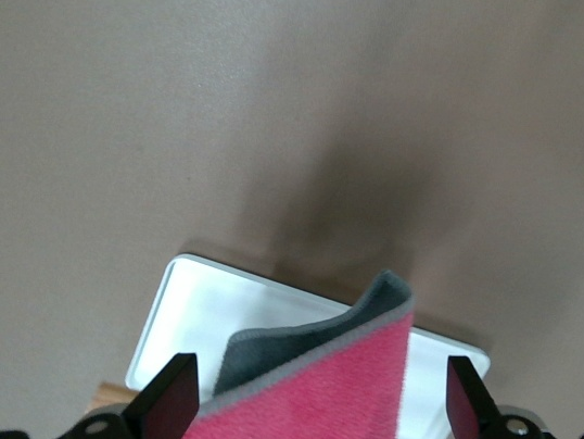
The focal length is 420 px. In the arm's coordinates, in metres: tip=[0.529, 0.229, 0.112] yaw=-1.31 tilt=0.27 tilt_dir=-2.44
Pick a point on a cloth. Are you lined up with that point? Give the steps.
Cloth: pixel (305, 392)
Going straight down, the gripper lands at: (322, 342)
Offset right in the image ~ -0.008 m
Offset up in the image ~ -0.019 m
Image right, in the arm's axes = (cos(yaw), sin(yaw)) = (cos(-1.31), sin(-1.31)) = (0.258, -0.966)
Image up, in the arm's axes = (-sin(yaw), cos(yaw)) = (0.966, 0.258)
Move = offset right * image right + offset up * image up = -0.008 * (0.258, -0.966) + (-0.019) * (0.966, 0.258) = (-0.020, 0.003) m
New position = tip + move = (0.529, 0.229) + (-0.020, 0.003) = (0.509, 0.232) m
Length of the move = sqrt((-0.020)**2 + 0.003**2) = 0.02022 m
Lined up (within 0.02 m)? 0.02022 >= 0.02, so no
